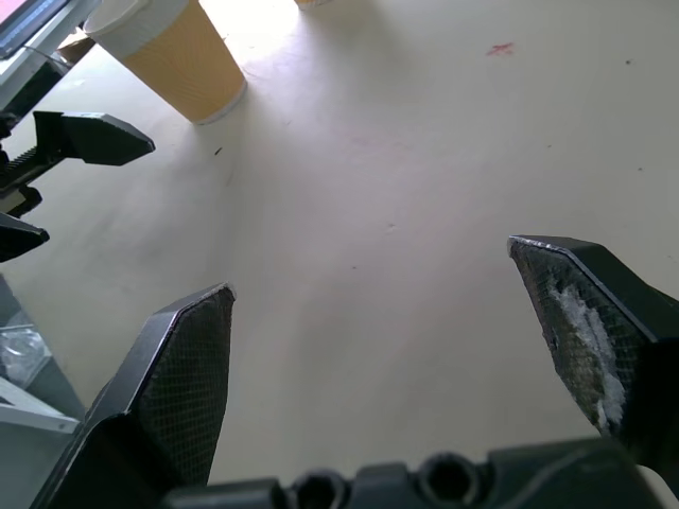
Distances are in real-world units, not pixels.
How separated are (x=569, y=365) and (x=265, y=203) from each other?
0.560 ft

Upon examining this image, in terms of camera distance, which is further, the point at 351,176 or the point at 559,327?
the point at 351,176

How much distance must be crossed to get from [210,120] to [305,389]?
0.217 m

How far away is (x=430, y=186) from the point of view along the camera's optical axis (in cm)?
18.1

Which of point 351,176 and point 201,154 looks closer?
point 351,176

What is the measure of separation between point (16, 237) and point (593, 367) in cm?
22.9

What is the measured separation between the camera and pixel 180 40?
25.7 cm

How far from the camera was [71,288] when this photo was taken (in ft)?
0.840

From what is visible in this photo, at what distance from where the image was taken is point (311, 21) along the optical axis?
0.317 metres

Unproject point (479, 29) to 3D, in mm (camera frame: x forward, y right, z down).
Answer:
(227, 79, -124)

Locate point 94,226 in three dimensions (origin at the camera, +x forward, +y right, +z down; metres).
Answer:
(0.285, -0.164, -0.019)

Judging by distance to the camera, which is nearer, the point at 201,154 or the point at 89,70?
the point at 201,154

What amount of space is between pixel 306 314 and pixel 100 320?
0.425ft

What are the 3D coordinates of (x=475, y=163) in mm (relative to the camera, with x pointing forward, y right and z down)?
(177, 60, -38)

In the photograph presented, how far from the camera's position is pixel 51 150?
23.4 centimetres

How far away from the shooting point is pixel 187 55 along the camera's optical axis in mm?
265

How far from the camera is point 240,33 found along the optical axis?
36.3cm

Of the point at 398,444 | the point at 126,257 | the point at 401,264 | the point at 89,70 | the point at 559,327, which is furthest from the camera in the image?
the point at 89,70

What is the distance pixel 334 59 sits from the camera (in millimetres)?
272

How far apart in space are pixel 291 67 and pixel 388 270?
19.3cm

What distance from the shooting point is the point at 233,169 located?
0.826ft

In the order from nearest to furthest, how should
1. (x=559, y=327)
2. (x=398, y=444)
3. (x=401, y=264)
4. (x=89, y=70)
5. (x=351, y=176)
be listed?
(x=559, y=327), (x=398, y=444), (x=401, y=264), (x=351, y=176), (x=89, y=70)

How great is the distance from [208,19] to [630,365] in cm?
29.0
